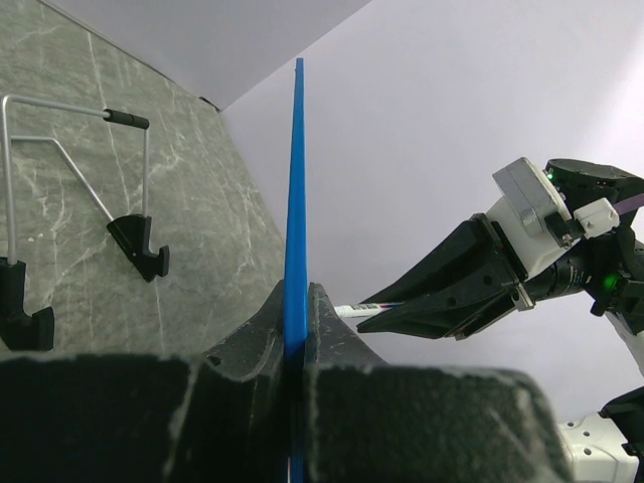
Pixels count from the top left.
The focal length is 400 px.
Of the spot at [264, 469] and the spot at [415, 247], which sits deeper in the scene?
The spot at [415, 247].

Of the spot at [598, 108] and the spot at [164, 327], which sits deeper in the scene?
The spot at [598, 108].

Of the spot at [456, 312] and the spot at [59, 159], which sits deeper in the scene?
The spot at [59, 159].

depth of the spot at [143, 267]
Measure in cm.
Roughly 39.8 cm.

